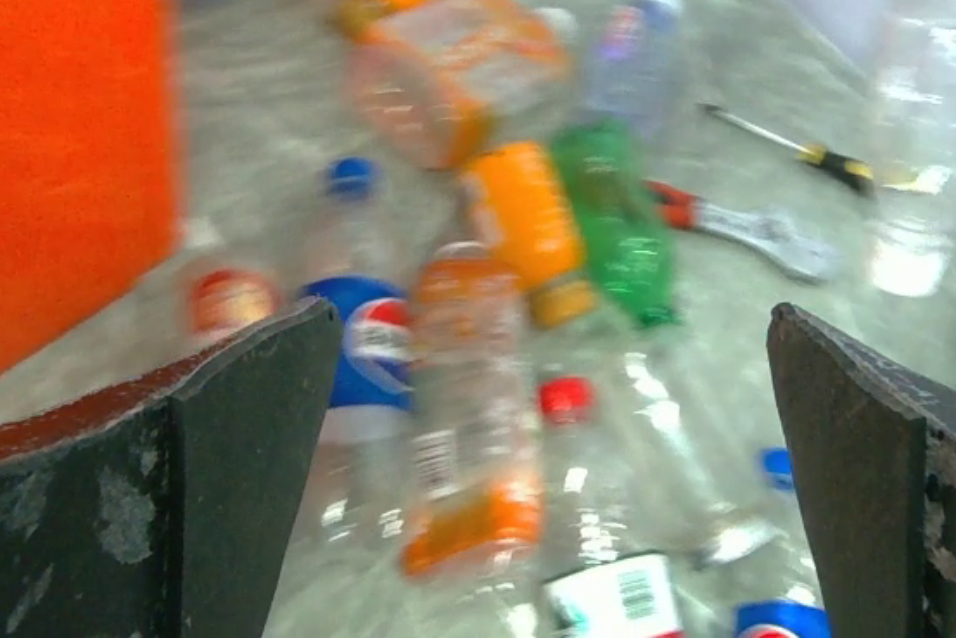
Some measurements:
<question>As a diptych made by cutting this image in two, which panel shows the part of the orange bin near (9, 83), right or left?</question>
<answer>Left</answer>
<question>Suppose the gripper grabbed at its current spot and missed the orange juice bottle near (457, 76); from the camera's view, was the orange juice bottle near (457, 76) to the left or right of the miss?</question>
<answer>Left</answer>
